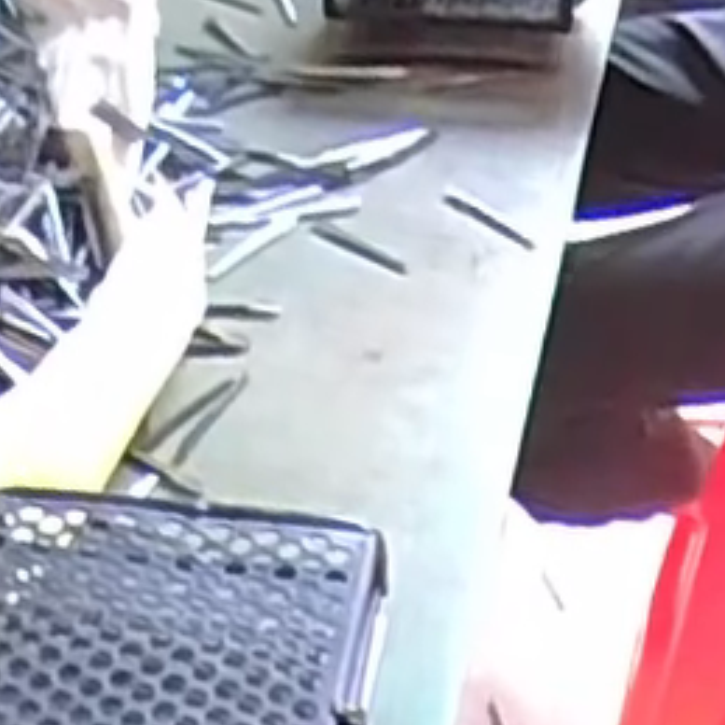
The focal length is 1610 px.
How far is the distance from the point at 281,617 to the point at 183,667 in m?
0.038

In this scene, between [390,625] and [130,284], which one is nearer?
[390,625]

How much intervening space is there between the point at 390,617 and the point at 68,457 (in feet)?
0.527

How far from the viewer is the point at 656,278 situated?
957 mm

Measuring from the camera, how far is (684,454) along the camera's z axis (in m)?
1.178

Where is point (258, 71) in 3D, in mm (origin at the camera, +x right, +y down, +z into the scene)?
(-67, -188, 1039)

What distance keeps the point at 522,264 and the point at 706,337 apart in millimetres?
162

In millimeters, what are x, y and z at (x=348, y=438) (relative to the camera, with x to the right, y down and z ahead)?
(-6, 34, 726)

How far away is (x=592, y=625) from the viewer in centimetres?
157.7

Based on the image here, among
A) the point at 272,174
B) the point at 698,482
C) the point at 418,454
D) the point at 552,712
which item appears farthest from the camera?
the point at 552,712

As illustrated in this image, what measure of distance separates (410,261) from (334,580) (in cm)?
32.6

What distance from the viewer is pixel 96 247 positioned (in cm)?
80.1

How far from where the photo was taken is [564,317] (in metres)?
0.940

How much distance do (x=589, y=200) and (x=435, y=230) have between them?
41.9 centimetres

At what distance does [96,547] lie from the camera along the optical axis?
57.0 cm

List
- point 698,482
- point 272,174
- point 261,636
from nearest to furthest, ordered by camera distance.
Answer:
point 261,636, point 272,174, point 698,482

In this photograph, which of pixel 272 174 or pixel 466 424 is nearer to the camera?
pixel 466 424

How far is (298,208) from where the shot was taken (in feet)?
2.933

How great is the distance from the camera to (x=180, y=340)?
76.8 cm

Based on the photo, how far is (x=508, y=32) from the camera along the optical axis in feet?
3.388

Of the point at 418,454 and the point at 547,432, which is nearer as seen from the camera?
the point at 418,454

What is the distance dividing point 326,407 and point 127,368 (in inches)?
3.70

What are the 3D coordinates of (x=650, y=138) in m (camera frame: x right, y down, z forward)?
(0.218, -0.170, 1.238)
